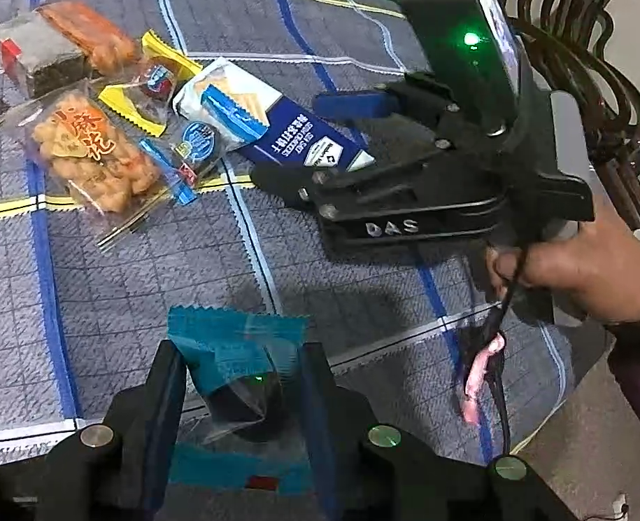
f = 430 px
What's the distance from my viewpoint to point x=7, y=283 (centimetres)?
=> 15.2 centimetres
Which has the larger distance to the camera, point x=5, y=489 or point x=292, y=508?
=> point x=292, y=508
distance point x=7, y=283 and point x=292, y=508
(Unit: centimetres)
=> 16.2 centimetres
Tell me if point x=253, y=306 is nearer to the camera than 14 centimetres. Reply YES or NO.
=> NO
